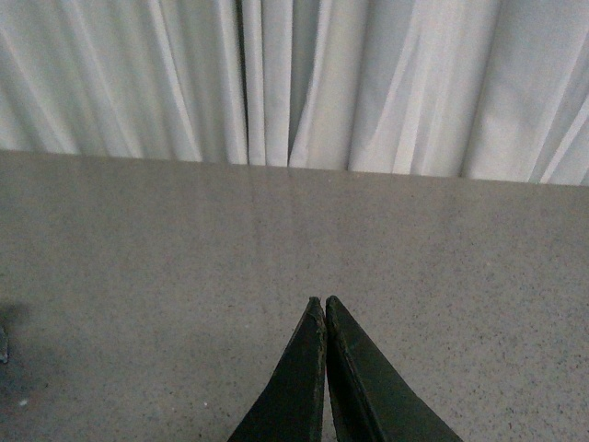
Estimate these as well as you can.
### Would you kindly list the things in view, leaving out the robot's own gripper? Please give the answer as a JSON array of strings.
["white curtain", "grey speckled surface", "dark object partly visible at the left edge"]

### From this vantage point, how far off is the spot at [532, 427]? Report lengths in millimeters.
~267 mm

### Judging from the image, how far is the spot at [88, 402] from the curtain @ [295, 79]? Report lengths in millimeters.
~472 mm

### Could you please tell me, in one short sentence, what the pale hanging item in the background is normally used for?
It is normally used to block light or give privacy.

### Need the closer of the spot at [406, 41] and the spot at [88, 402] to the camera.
The spot at [88, 402]

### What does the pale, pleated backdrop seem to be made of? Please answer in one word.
Fabric

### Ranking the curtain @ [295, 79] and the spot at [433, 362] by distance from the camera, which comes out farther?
The curtain @ [295, 79]

